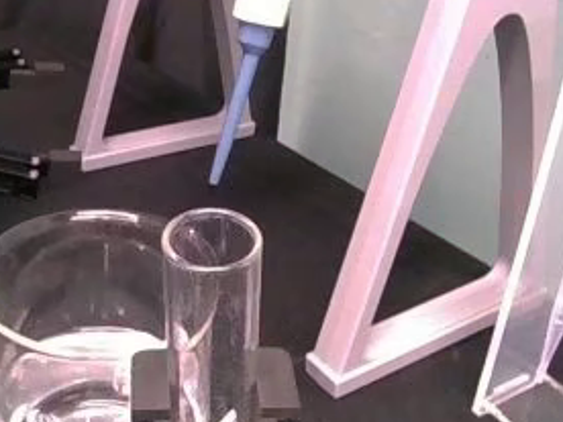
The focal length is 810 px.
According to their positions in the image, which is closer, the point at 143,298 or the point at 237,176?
the point at 143,298

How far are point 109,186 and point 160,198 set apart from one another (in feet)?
0.133

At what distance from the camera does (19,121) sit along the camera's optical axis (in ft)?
2.220

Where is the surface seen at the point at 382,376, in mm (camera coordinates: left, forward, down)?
(-52, 457, 88)

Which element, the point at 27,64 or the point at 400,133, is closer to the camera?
the point at 400,133

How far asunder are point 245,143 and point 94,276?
35.9 centimetres

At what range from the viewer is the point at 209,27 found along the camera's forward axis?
1.014 metres

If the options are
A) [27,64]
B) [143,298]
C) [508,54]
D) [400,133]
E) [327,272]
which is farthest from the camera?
[327,272]

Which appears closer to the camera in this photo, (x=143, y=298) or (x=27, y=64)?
(x=143, y=298)

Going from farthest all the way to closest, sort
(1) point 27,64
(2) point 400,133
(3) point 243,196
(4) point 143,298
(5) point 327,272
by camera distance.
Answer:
(3) point 243,196, (5) point 327,272, (1) point 27,64, (2) point 400,133, (4) point 143,298

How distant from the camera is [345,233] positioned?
0.588 meters

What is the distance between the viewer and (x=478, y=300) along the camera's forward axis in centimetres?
50.7

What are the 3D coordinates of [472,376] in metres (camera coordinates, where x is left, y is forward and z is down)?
(-0.101, 0.470, 0.088)

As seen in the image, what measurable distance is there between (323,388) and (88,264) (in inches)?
6.36

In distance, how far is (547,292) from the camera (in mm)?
413

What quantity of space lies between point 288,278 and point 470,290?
0.109m

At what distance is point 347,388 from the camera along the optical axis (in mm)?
442

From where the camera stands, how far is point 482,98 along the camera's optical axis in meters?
0.888

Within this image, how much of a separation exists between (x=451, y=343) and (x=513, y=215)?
0.267ft

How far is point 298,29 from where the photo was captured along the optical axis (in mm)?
1056

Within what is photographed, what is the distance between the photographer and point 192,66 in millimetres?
1040

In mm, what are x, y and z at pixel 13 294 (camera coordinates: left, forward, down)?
(107, 314, 34)

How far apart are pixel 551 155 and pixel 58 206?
337 mm
